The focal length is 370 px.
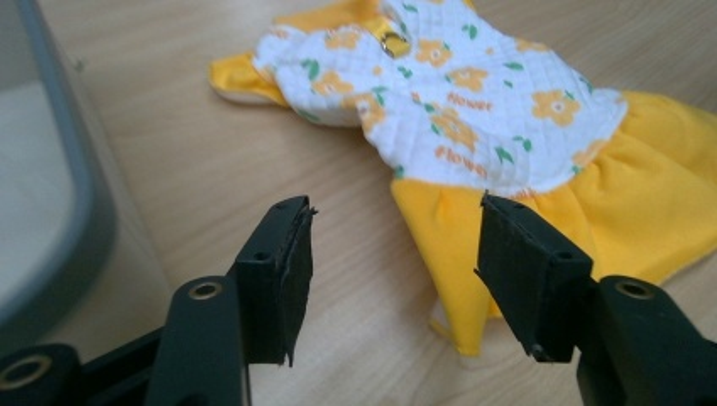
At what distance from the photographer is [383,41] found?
271mm

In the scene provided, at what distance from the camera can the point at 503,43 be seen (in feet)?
0.906

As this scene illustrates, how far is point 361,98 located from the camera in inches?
8.74

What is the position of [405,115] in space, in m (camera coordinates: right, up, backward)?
(0.026, 0.050, -0.208)

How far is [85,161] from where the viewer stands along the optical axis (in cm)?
11.0

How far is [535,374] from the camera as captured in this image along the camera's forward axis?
160 mm

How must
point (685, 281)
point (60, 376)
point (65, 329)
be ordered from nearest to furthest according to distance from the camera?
1. point (60, 376)
2. point (65, 329)
3. point (685, 281)

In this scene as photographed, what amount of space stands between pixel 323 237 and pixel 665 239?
0.179 meters

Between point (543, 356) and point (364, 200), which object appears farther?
point (364, 200)

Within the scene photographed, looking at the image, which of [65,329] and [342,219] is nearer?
[65,329]

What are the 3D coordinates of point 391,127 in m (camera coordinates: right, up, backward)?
(0.018, 0.042, -0.204)

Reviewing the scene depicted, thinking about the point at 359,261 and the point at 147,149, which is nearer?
the point at 359,261

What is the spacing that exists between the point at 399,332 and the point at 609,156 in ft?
0.516

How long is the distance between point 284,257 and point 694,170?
0.821 feet

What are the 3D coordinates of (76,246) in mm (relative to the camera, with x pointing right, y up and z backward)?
(-72, -11, -94)

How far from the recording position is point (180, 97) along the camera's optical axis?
265 mm

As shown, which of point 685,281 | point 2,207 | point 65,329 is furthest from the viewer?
point 2,207

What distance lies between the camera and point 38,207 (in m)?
0.207

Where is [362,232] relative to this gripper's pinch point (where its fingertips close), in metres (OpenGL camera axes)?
(-0.007, -0.009, -0.088)

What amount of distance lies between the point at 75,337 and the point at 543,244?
4.91 inches

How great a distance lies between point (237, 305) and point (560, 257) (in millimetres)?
57

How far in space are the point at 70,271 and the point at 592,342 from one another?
4.66 inches

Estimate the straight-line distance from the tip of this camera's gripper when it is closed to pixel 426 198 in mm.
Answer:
56

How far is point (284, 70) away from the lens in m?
0.251

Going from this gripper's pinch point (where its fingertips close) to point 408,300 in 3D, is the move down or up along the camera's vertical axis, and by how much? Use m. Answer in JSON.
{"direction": "down", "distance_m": 0.040}

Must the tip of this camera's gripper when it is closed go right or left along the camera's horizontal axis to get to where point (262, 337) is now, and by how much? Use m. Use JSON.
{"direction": "left", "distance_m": 0.028}

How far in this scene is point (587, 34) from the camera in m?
0.324
